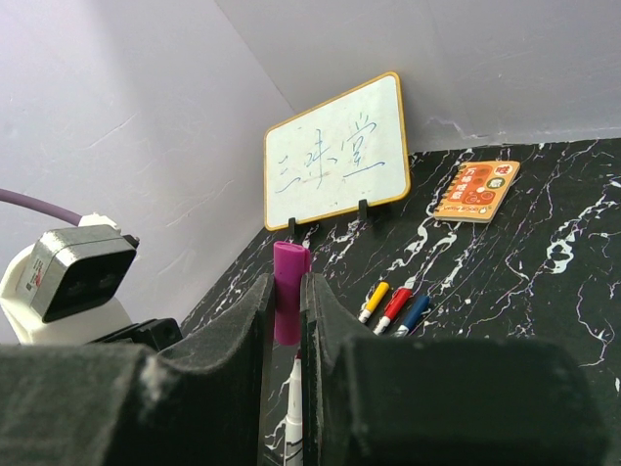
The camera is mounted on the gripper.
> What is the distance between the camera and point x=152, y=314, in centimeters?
73.7 cm
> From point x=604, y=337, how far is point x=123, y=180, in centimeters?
70.7 cm
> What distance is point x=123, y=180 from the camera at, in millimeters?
684 mm
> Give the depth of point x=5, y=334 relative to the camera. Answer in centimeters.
61.3 cm
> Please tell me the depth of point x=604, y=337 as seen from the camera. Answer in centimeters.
30.4 cm
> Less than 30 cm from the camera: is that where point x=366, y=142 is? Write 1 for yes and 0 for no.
0
